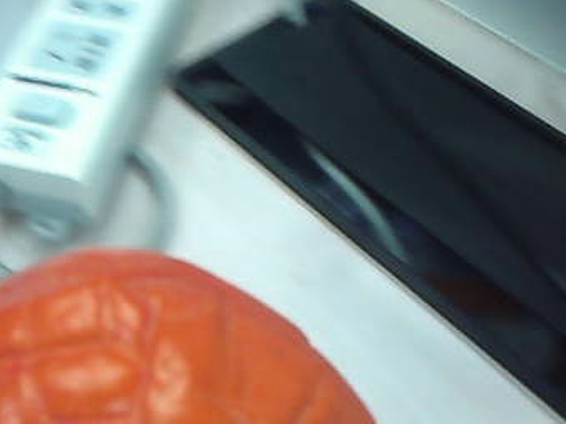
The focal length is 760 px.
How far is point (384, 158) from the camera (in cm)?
32.7
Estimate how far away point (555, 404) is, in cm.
26.6
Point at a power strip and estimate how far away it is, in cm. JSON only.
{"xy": [44, 144], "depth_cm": 29.5}
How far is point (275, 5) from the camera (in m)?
0.408
